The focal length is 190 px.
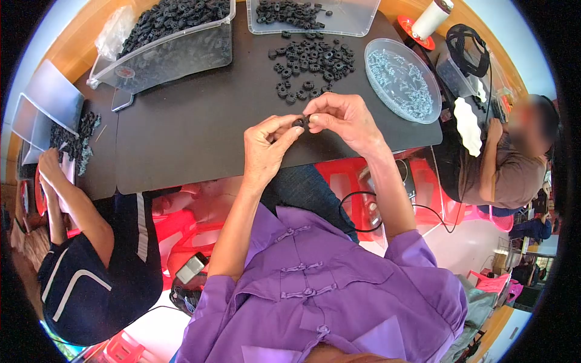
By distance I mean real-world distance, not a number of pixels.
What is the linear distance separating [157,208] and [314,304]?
0.946 m

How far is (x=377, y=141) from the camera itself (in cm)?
22.1

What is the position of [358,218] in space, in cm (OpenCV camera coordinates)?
(26.9, 16.3, 60.9)

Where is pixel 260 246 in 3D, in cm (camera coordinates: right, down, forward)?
(-5.4, 17.6, 41.8)

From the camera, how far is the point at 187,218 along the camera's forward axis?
980mm

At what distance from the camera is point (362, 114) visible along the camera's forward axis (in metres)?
0.217

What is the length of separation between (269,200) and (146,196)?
0.485 meters

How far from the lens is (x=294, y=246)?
37.1 cm

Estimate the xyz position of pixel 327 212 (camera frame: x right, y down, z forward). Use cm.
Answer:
(10.8, 9.6, 43.1)

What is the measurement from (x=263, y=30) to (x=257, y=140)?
0.296 m

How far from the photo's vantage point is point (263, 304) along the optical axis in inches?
8.44

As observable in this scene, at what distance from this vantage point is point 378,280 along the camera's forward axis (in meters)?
0.221

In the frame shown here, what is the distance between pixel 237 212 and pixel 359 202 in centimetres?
47.5

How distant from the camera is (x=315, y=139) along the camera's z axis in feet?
1.088

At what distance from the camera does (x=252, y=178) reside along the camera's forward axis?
258 mm

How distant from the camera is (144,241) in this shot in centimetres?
45.8

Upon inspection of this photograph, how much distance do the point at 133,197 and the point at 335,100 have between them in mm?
679
